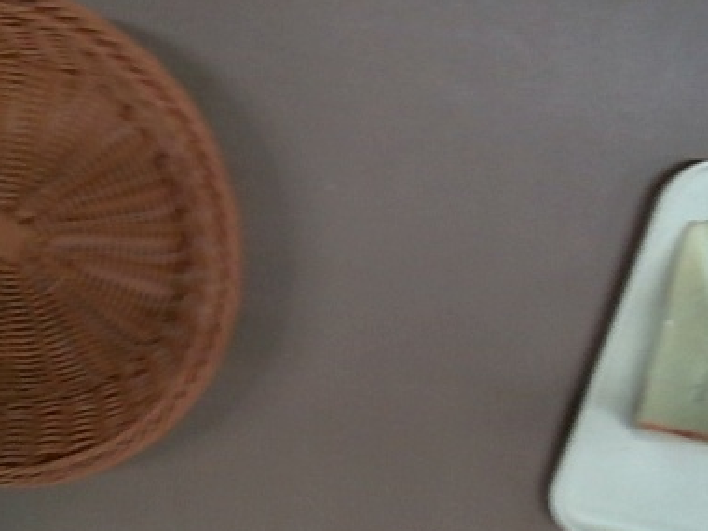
How far does pixel column 535, row 159 sit from pixel column 599, row 341? Report lengths in cm. Just the number.
Answer: 12.7
What's the range from the camera to pixel column 358, row 144? Report lengths in cm. Just the number.
Answer: 44.6
From this vantage point, how far off is pixel column 599, row 341? Report lengths in cm. Just the number.
Answer: 48.0
What distance separates pixel column 690, row 496 from pixel column 649, row 142? Report lengths in cm. Just the number.
Answer: 24.0
I want to know how far pixel column 522, row 332 is from the camera. Report lengths in cm. Just the number.
Answer: 47.6
